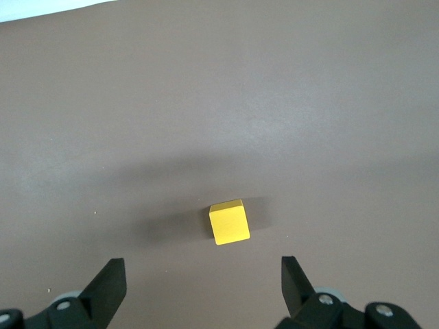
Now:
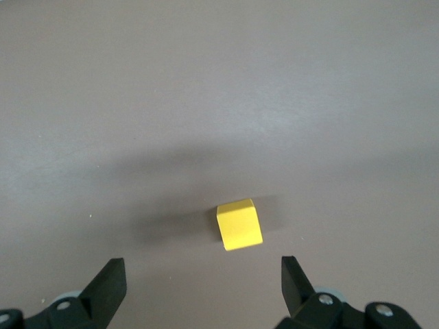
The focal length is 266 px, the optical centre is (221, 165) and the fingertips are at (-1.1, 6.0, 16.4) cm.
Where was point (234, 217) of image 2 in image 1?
[225, 215]
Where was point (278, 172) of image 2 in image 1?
[266, 175]
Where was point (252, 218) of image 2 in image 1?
[241, 217]
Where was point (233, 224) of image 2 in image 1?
[224, 222]
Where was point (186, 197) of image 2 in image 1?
[183, 197]
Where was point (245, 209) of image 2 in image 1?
[234, 208]
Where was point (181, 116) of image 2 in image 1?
[178, 124]
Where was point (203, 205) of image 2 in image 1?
[197, 205]
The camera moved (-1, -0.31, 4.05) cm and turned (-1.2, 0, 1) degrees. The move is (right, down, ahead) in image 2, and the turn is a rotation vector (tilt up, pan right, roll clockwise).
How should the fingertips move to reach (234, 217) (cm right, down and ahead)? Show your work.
Same point in image 1: (225, 215)
Lens distortion: small
Corrected for the turn = (225, 215) rotated by (1.2, 0, -1) degrees = (226, 209)
Shift in x = 226 − 234 = -8 px, too small to triangulate
Depth ≈ 34.2 cm
Right of the camera = (x − centre x) × depth ÷ focal length = (234 − 221) × 34.2 ÷ 266 = 1.7 cm
Down from the camera = (y − centre y) × depth ÷ focal length = (217 − 165) × 34.2 ÷ 266 = 6.7 cm
Offset = (right, down, depth) − fingertips = (1.7, 6.7, 34.2) − (-1.1, 6.0, 16.4) = (2.8, 0.7, 17.8) cm
Between the fingers? no
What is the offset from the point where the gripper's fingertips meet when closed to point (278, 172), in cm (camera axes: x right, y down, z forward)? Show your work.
Same point in image 1: (266, 175)
Lens distortion: small
Corrected for the turn = (266, 175) rotated by (1.2, 0, -1) degrees = (266, 169)
Shift in x = 266 − 278 = -12 px
Pixels from centre = 266 − 221 = 45 px
Depth = (focal length × move right − pixels from centre × move ahead) ÷ shift = (266 × (-1) − 45 × 4.05) ÷ (-12) = (-266 − 182.25) ÷ (-12) = -448.25 ÷ (-12) = 37.4 cm
Right of the camera = (x − centre x) × depth ÷ focal length = (278 − 221) × 37.4 ÷ 266 = 8.0 cm
Down from the camera = (y − centre y) × depth ÷ focal length = (172 − 165) × 37.4 ÷ 266 = 1.0 cm
Offset = (right, down, depth) − fingertips = (8.0, 1.0, 37.4) − (-1.1, 6.0, 16.4) = (9.1, -5.0, 21.0) cm
Between the fingers? no
